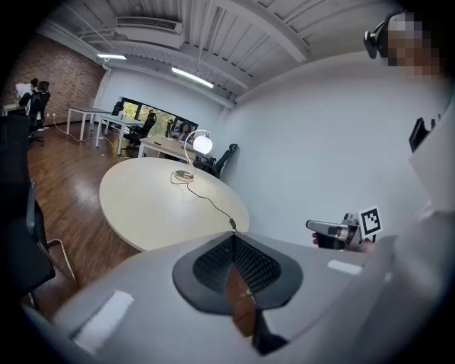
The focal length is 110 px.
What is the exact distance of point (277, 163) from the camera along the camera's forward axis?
107.2cm

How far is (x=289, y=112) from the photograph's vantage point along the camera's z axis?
1078 mm

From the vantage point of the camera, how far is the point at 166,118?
3.238 metres

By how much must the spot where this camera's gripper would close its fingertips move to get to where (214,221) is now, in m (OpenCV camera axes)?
(-0.088, 0.151, 0.417)

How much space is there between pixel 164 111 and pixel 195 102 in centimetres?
116.1

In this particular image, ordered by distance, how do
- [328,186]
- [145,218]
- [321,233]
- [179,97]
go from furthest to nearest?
[179,97] > [328,186] > [145,218] > [321,233]

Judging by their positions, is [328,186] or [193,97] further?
[193,97]

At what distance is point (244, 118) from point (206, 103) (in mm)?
2161

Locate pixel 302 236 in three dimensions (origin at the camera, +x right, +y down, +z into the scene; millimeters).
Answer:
(542, 407, 655)

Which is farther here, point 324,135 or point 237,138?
point 237,138

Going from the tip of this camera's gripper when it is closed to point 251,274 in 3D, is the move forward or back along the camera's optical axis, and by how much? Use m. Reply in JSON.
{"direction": "back", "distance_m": 0.037}

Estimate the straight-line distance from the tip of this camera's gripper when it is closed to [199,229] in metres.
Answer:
0.392

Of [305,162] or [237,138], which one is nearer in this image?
[305,162]

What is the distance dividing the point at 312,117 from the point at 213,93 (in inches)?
129.04

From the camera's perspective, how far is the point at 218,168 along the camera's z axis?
2.014 m

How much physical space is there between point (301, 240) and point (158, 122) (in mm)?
4787

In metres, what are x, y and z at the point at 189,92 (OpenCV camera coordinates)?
(-1.393, -3.119, 3.011)

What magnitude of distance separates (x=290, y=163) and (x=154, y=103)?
450.8cm

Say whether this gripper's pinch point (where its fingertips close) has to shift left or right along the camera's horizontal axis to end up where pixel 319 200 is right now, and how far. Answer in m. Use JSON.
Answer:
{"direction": "right", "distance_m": 0.637}

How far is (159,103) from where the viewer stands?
288.9 centimetres

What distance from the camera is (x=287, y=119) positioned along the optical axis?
110.0cm

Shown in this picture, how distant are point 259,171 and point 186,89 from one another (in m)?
3.983

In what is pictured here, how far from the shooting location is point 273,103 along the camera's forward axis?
1395mm

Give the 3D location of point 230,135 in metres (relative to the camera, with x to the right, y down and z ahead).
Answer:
(0.036, -1.129, 2.504)

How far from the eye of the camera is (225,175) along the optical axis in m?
2.096

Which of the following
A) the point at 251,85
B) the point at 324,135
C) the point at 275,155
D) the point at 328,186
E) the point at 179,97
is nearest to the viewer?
the point at 328,186

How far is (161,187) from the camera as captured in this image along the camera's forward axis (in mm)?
555
